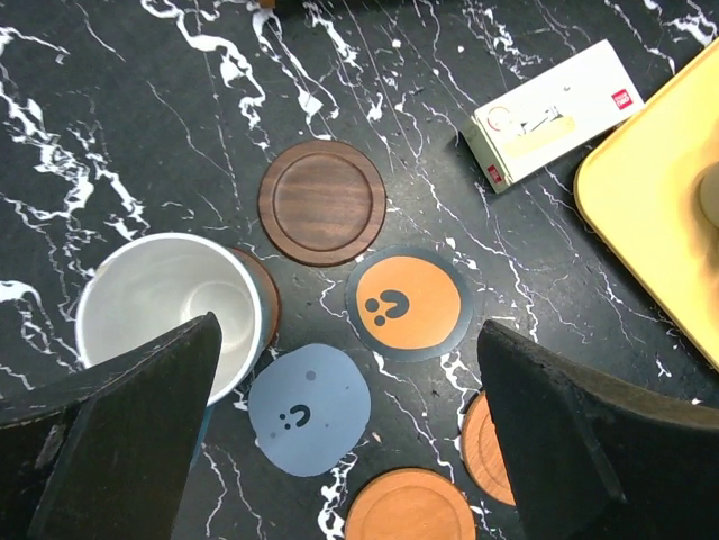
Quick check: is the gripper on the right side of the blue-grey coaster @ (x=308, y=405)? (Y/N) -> Y
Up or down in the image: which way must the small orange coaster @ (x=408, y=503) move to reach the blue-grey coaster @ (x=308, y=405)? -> up
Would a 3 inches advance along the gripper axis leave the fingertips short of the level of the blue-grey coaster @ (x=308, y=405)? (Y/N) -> N
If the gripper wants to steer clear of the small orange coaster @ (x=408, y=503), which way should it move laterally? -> left
